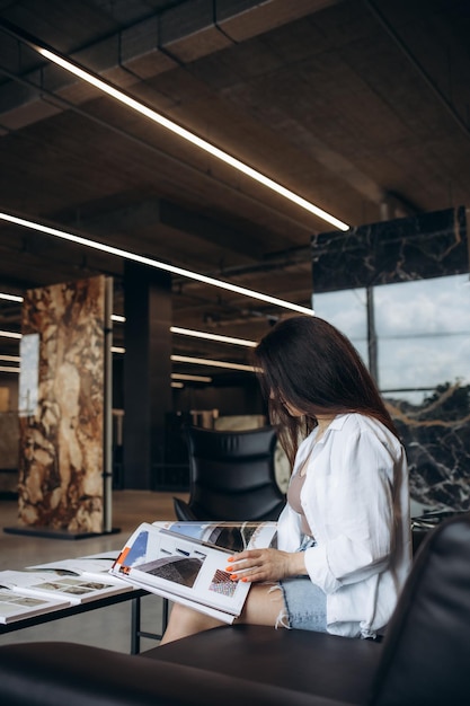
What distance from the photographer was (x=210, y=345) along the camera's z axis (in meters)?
18.9

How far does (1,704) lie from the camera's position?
3.23 ft

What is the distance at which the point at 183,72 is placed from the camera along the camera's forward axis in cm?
623

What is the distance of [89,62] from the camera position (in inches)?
220

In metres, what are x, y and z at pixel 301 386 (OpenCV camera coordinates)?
(0.15, 0.08, 1.65)

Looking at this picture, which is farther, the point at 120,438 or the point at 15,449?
the point at 120,438

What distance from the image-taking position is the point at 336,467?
1.53 metres

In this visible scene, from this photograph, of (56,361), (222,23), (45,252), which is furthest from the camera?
(45,252)

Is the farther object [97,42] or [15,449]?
[15,449]

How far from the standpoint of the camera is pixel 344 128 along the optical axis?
7141 mm

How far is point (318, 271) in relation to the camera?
260 inches

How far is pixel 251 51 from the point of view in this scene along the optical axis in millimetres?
5832

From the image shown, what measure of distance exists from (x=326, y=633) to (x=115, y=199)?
8264 millimetres

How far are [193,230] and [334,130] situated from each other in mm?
3089

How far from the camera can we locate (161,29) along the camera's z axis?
17.0ft

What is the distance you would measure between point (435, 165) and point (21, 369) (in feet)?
16.8

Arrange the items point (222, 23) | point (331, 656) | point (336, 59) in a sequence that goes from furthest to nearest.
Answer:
point (336, 59) > point (222, 23) > point (331, 656)

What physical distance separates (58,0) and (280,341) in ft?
14.9

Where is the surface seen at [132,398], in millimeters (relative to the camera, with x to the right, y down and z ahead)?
(-1764, 785, 12312)

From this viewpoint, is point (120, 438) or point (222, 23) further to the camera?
point (120, 438)

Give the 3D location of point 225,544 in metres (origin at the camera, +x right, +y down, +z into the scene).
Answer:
(-0.02, 0.51, 1.91)

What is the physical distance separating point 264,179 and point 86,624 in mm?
4005

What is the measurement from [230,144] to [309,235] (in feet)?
10.1
